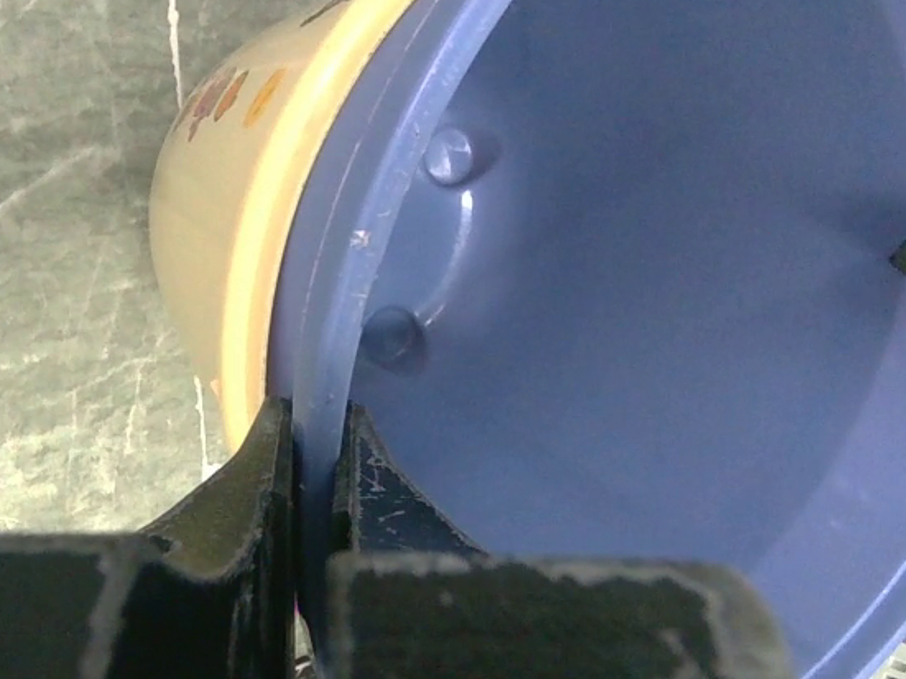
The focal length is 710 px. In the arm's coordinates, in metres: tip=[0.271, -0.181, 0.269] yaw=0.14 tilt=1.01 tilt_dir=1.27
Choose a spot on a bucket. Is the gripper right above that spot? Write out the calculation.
Bucket: pixel (550, 183)
Going straight down, the gripper lands at: (67, 357)
Offset right in the picture ≈ 0.141 m
Offset up in the picture ≈ 0.076 m
Picture right, in the arm's axes = (cos(yaw), sin(yaw)) = (cos(0.14), sin(0.14)) = (0.990, 0.140)
Picture up, in the arm's axes = (-sin(yaw), cos(yaw)) = (-0.140, 0.990)
Move = offset right × picture right + offset up × picture up = 0.141 × (0.990, 0.140) + 0.076 × (-0.140, 0.990) = (0.129, 0.095) m
Target = tip + move = (0.271, -0.181) + (0.129, 0.095) = (0.400, -0.086) m
Distance to move = √(0.129² + 0.095²) = 0.160 m
Lined up (within 0.02 m)? 0.160 ≥ 0.02, so no
